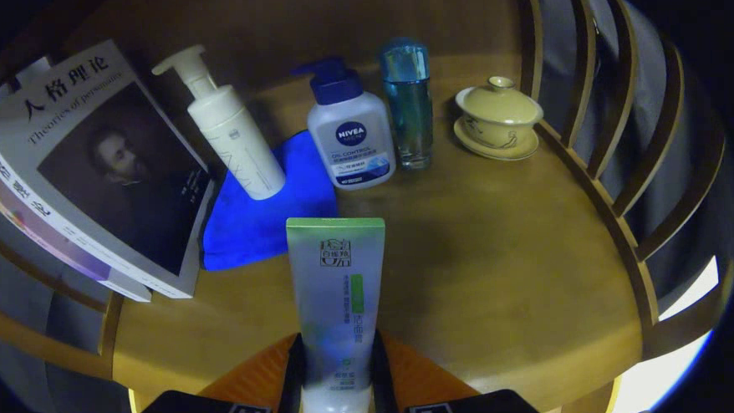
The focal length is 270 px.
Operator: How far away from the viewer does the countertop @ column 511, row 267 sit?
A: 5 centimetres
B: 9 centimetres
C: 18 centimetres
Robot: C
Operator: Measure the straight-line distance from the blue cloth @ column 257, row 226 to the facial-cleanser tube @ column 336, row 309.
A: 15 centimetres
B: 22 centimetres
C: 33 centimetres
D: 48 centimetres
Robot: A
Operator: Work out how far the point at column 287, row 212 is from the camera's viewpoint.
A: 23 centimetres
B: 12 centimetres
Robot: A
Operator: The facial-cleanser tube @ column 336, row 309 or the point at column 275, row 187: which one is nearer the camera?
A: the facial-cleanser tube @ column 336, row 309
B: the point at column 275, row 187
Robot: A
